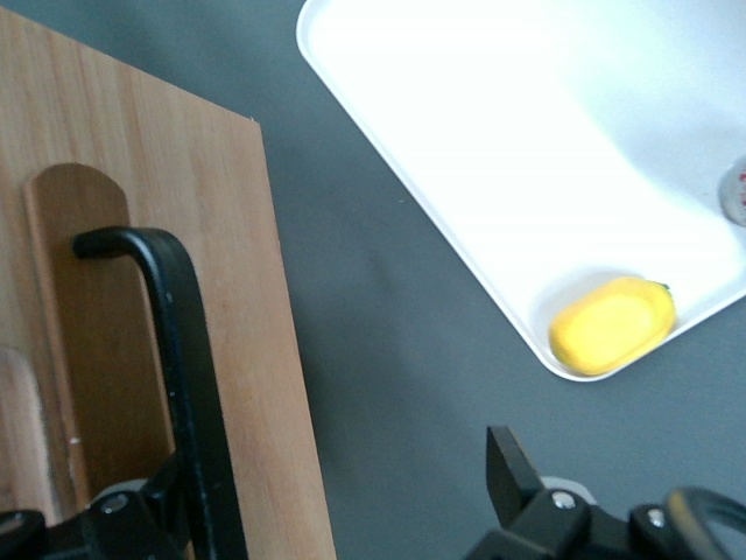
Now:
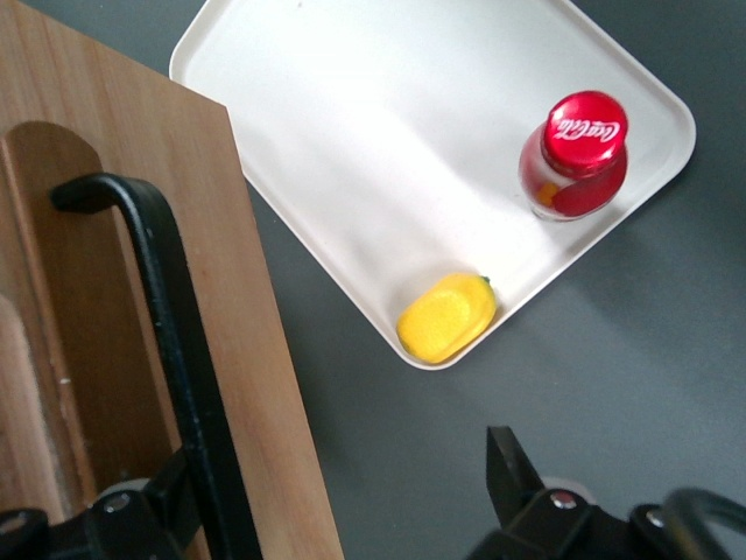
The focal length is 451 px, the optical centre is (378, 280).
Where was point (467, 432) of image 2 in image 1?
[617, 452]
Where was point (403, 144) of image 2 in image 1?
[571, 127]
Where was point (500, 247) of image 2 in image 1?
[680, 251]
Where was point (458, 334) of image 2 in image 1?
[633, 346]
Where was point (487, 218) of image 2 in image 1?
[667, 217]
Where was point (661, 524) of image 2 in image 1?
on the gripper
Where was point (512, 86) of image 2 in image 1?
[717, 66]
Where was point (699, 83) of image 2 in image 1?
out of view
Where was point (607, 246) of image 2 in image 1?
out of view
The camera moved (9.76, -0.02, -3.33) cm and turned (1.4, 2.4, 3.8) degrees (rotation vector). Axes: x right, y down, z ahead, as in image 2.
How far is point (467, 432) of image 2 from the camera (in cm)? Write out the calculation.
In image 1: (617, 452)
Lens distortion: small
Without the rotation = (617, 452) rotated by (-1.4, -2.4, -3.8) degrees = (606, 445)
Parallax in x = 606 - 467 = 139 px
Pixels from centre = 606 - 378 = 228 px
Depth = (focal length · move right - pixels from centre · move ahead) / parallax = (451 · 9.76 - 228 · (-3.33)) / 139 = (4401.76 - (-759.24)) / 139 = 5161 / 139 = 37.1 cm
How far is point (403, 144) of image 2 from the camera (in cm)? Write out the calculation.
In image 1: (571, 127)
Lens distortion: small
Without the rotation = (571, 127) rotated by (-1.4, -2.4, -3.8) degrees = (538, 130)
Parallax in x = 538 - 403 = 135 px
Pixels from centre = 538 - 378 = 160 px
Depth = (focal length · move right - pixels from centre · move ahead) / parallax = (451 · 9.76 - 160 · (-3.33)) / 135 = (4401.76 - (-532.8)) / 135 = 4934.56 / 135 = 36.6 cm
